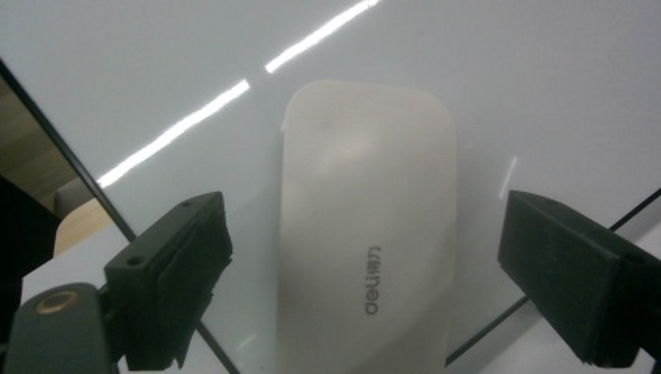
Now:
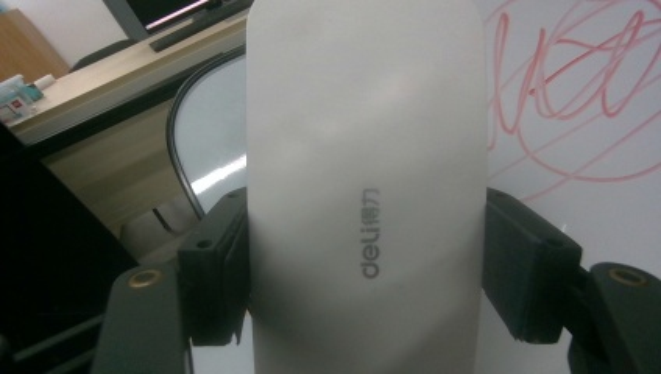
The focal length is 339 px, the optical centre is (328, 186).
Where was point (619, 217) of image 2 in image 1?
out of view
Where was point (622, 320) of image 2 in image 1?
on the gripper
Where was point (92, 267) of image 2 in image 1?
[15, 235]
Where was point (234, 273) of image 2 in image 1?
on the gripper
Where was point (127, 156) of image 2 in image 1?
hidden
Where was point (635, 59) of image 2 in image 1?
out of view
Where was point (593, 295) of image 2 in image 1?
on the gripper
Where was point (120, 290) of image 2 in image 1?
on the gripper
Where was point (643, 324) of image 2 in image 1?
on the gripper
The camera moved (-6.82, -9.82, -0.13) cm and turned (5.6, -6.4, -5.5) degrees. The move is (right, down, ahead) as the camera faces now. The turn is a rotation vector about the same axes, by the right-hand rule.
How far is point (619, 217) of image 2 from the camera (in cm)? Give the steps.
In image 1: out of view, so can't triangulate
Estimated depth ≈ 15.0 cm
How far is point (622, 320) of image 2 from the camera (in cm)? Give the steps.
In image 1: it moves with the camera, so can't triangulate
Estimated depth ≈ 5.3 cm
